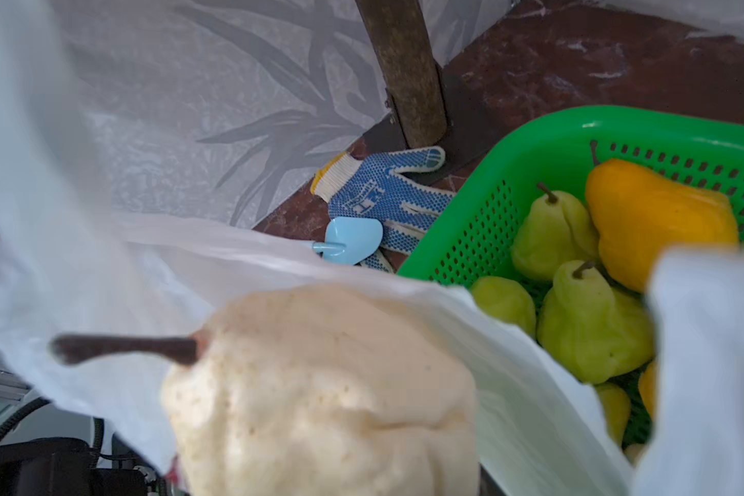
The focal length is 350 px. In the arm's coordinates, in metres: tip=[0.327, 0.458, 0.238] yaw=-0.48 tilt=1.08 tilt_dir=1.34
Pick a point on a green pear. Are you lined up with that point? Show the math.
Green pear: pixel (557, 236)
Where the gripper would land, going straight down: (348, 468)
Error right in the picture ≈ 0.099 m
Error up in the picture ≈ 0.147 m
Picture right, in the arm's axes = (cos(yaw), sin(yaw)) = (cos(-0.48), sin(-0.48)) = (0.887, -0.462)
Picture up, in the arm's axes = (-sin(yaw), cos(yaw)) = (0.462, 0.887)
Move = error right · picture right + error up · picture up = 0.099 · (0.887, -0.462) + 0.147 · (0.462, 0.887) = (0.156, 0.085) m
Goal = tip + move = (0.327, 0.458) + (0.156, 0.085) = (0.483, 0.543) m
Length of the move = √(0.156² + 0.085²) = 0.178 m
Lined up (within 0.02 m)? 0.178 ≥ 0.02, so no
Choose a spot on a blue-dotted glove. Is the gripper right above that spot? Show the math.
Blue-dotted glove: pixel (365, 187)
Where the gripper would land, going straight down: (348, 468)
Error right in the picture ≈ -0.071 m (measured in the arm's xy plane; from this camera angle, the point appears right of the landing spot)
Error up in the picture ≈ 0.315 m
Picture right, in the arm's axes = (cos(yaw), sin(yaw)) = (cos(-0.48), sin(-0.48)) = (0.887, -0.462)
Picture up, in the arm's axes = (-sin(yaw), cos(yaw)) = (0.462, 0.887)
Move = error right · picture right + error up · picture up = -0.071 · (0.887, -0.462) + 0.315 · (0.462, 0.887) = (0.083, 0.312) m
Goal = tip + move = (0.327, 0.458) + (0.083, 0.312) = (0.410, 0.770) m
Length of the move = √(0.083² + 0.312²) = 0.323 m
Lined up (within 0.02 m)? 0.323 ≥ 0.02, so no
